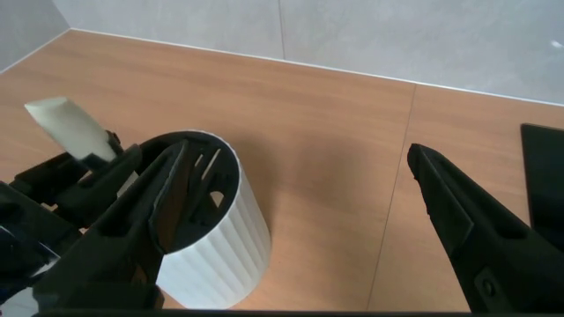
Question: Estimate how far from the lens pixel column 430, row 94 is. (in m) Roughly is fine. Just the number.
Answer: 0.65

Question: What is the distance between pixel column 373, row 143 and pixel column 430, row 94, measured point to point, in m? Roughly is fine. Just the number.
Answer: 0.20

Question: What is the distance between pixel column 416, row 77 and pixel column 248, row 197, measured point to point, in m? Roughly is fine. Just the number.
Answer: 0.56

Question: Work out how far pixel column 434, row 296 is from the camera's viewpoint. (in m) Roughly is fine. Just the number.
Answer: 0.40

